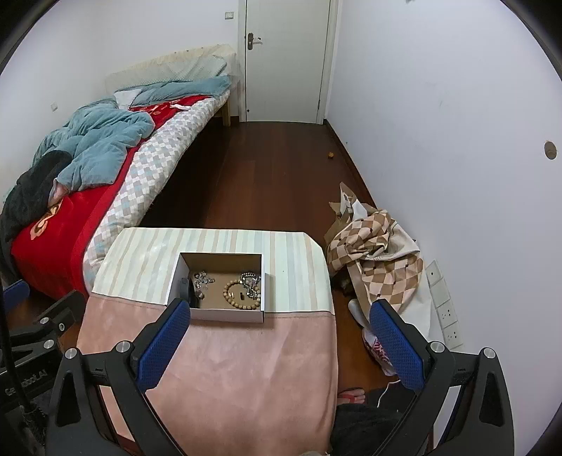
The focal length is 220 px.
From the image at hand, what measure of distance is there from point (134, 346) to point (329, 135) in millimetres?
2293

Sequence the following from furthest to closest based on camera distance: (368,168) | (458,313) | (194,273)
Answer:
(368,168) → (458,313) → (194,273)

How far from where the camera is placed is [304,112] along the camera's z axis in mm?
2102

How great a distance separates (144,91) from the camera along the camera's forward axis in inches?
58.80

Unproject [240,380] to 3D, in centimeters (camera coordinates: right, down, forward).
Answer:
(-7.0, 25.9, 32.9)

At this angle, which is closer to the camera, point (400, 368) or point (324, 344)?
point (400, 368)

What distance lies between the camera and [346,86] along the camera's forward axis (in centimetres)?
143.8

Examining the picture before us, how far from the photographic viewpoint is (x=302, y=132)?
2011 mm

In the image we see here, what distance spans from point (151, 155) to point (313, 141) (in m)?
1.526

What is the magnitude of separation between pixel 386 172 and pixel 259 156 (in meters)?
0.996

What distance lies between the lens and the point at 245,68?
167.3cm

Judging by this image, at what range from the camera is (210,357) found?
0.351m

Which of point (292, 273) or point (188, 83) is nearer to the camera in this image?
point (292, 273)

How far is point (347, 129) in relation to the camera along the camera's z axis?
157.5 centimetres

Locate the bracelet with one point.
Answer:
(242, 295)

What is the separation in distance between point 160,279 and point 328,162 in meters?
1.551

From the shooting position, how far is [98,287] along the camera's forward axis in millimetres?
407

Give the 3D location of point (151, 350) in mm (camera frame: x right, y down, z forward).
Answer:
(-51, 45, 67)
